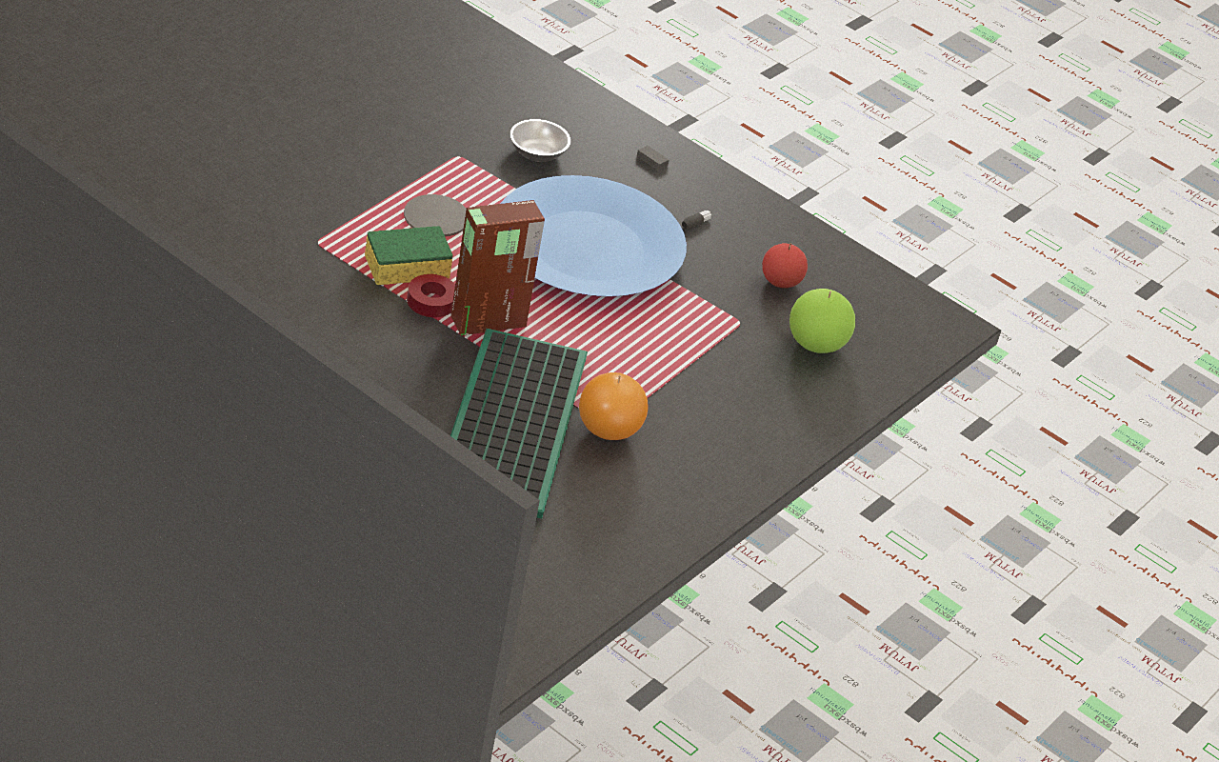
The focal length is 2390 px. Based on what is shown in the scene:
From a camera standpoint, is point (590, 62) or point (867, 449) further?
point (590, 62)

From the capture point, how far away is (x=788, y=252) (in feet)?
10.275

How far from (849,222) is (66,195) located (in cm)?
237.6

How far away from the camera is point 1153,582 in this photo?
4055mm

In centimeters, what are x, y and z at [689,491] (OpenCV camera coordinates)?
(9.4, 13.0, 283.8)

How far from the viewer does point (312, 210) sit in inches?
123.32

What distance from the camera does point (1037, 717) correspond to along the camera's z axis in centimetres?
377.6

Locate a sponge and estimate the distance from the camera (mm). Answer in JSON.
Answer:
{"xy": [408, 254], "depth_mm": 3028}

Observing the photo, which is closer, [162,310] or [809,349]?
[162,310]

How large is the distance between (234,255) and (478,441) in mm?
452

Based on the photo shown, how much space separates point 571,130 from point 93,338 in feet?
3.010

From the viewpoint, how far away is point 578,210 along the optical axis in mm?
3213

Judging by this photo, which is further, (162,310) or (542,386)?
(542,386)

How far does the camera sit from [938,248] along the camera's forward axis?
15.375ft

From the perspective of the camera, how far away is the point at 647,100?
193.64 inches

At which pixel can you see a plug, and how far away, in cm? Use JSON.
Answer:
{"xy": [696, 219], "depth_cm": 322.8}

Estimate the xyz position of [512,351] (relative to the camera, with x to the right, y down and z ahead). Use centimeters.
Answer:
(-11.9, -3.6, 295.1)

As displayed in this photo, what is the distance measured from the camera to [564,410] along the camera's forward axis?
2889 millimetres

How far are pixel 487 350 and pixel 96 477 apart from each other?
497mm
